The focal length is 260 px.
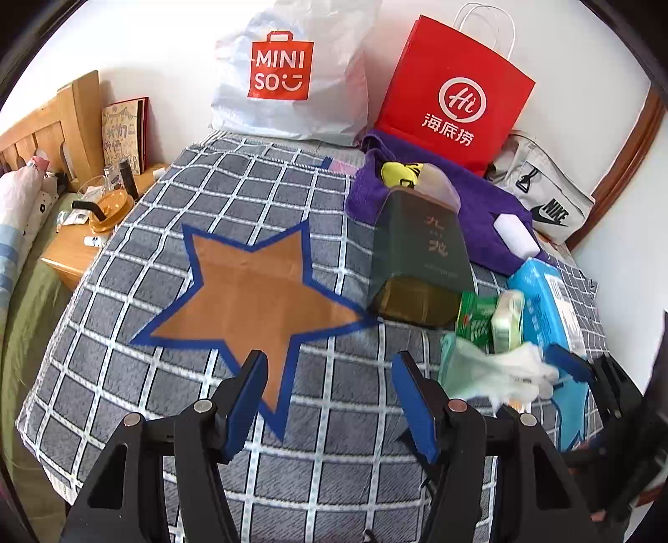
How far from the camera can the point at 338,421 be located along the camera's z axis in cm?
16.5

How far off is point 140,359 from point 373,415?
0.18 m

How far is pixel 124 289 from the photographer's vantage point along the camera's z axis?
167 millimetres

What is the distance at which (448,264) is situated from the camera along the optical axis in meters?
0.19

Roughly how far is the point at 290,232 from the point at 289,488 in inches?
8.76

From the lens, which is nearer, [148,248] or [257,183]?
[148,248]

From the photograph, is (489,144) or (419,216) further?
(489,144)

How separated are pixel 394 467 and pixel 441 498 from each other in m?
0.14

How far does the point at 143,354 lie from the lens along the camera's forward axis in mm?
150

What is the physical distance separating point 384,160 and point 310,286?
9.13 inches

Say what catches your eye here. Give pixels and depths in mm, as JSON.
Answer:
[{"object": "dark green box", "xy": [422, 259], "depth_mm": 185}, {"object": "purple towel", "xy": [488, 208], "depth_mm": 398}, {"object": "brown star", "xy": [250, 292], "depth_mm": 203}]

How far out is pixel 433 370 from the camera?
0.20 metres

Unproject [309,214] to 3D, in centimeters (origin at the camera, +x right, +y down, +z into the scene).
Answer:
(-2.2, -8.2, 26.9)

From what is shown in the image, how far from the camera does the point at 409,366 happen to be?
0.10m

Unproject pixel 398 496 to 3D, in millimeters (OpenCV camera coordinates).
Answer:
(51, 154, 141)

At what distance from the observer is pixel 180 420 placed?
0.06 m

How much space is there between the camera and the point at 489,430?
0.210ft

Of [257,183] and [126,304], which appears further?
[257,183]
